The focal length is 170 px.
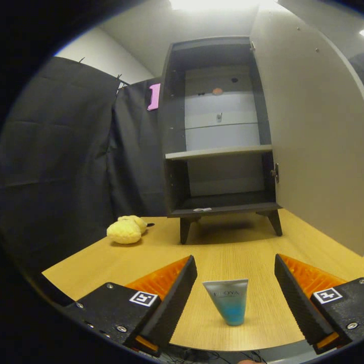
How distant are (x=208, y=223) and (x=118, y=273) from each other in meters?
0.475

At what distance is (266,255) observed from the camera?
0.350m

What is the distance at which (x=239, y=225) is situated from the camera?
61.6 cm

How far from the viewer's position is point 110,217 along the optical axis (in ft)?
3.303

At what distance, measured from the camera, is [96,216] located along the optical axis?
932 mm

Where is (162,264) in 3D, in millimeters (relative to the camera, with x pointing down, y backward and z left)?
(257, -411, 72)

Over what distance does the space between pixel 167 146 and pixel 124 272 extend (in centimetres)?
45.1

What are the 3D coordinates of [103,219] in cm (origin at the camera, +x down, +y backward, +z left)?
(25.6, -96.0, 53.0)

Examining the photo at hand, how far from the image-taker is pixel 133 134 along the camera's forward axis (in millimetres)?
1108

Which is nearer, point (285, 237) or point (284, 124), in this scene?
point (284, 124)

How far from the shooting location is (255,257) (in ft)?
1.150

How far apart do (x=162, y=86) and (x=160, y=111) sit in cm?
11.2

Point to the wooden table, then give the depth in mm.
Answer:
(232, 252), 410 mm

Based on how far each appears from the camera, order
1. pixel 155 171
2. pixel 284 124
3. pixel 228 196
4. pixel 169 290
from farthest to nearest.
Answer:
1. pixel 155 171
2. pixel 228 196
3. pixel 284 124
4. pixel 169 290

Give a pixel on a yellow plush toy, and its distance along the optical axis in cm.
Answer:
(126,230), 55.6 cm

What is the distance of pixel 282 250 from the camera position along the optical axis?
34.7 centimetres

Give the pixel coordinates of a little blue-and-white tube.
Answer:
(229,300)

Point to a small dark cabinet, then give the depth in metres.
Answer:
[217, 131], 0.702 metres

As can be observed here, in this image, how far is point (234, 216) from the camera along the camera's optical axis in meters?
0.739

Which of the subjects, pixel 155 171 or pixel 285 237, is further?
pixel 155 171

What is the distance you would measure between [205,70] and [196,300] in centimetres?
106.6
